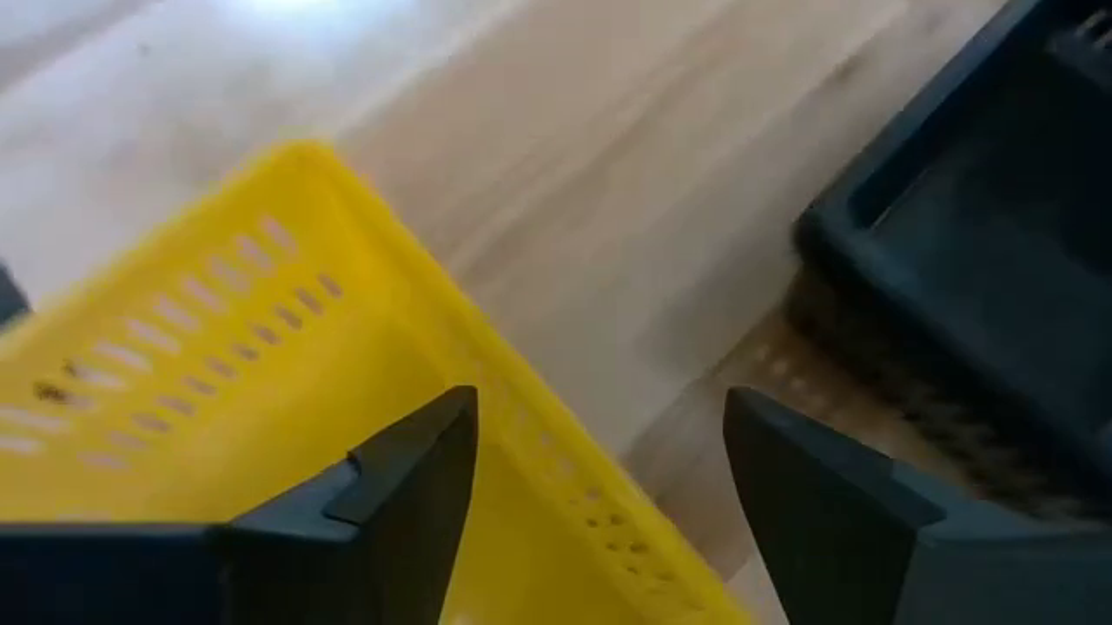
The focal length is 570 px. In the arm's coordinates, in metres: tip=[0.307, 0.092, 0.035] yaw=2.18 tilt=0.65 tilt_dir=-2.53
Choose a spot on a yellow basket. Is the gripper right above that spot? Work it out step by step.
Yellow basket: at (228, 372)
Going straight down, the gripper lands at: (595, 440)
Offset right in the picture ≈ -0.102 m
Offset up in the picture ≈ 0.018 m
Picture right, in the arm's axes = (cos(yaw), sin(yaw)) = (cos(2.18), sin(2.18)) = (-0.572, 0.820)
Picture up, in the arm's axes = (-sin(yaw), cos(yaw)) = (-0.820, -0.572)
Move = offset right × picture right + offset up × picture up = -0.102 × (-0.572, 0.820) + 0.018 × (-0.820, -0.572) = (0.044, -0.094) m
Goal = tip + move = (0.307, 0.092) + (0.044, -0.094) = (0.351, -0.002) m
Distance to move = √(0.044² + (-0.094)²) = 0.104 m
Lined up (within 0.02 m)? 0.104 ≥ 0.02, so no
